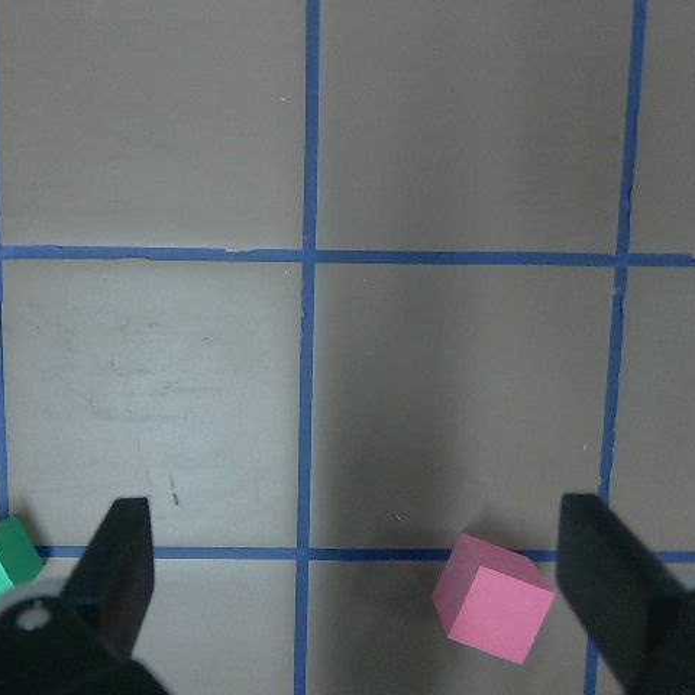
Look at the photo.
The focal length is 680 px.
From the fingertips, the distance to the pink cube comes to 37.0cm.
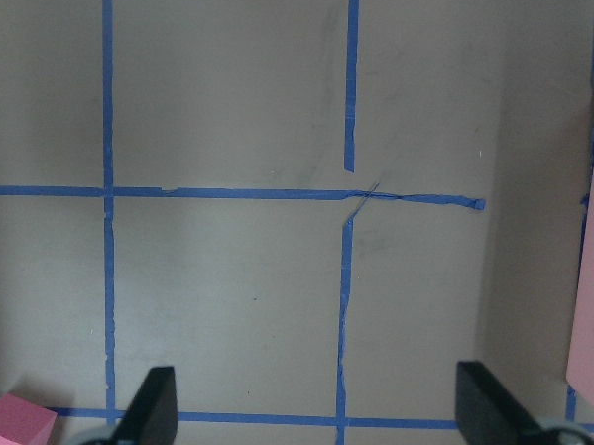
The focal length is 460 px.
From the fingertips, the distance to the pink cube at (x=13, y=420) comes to 43.0cm.
